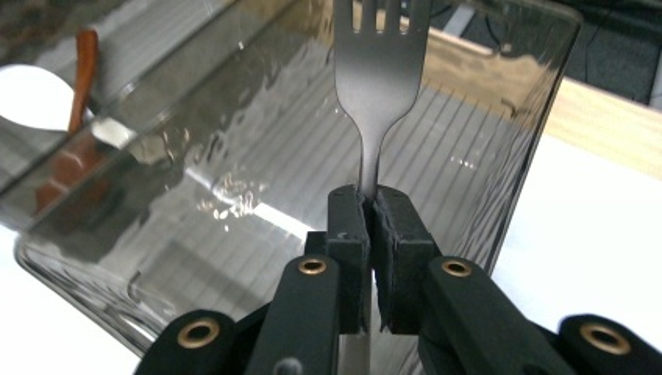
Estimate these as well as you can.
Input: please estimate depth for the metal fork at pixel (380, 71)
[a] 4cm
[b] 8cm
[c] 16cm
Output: b
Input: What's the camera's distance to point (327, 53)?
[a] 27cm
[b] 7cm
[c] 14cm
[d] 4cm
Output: a
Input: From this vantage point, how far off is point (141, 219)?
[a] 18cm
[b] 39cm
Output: a
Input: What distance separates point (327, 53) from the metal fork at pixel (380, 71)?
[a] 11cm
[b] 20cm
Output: b
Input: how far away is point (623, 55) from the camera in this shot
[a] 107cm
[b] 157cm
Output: a
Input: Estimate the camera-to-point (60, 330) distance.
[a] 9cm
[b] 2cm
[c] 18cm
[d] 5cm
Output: c
